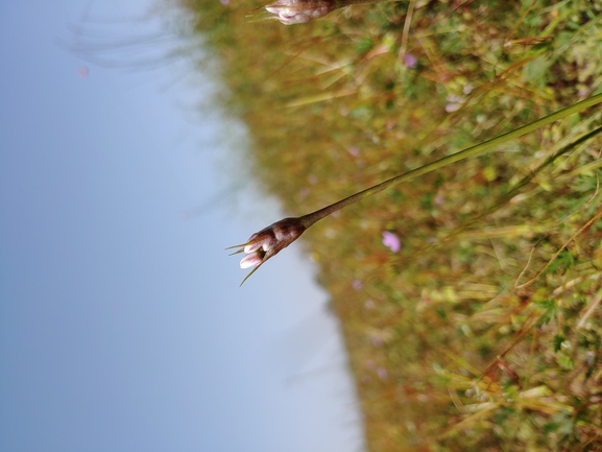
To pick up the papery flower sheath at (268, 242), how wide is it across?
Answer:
approximately 0.7 cm
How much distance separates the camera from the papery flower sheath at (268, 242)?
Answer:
approximately 14.2 cm
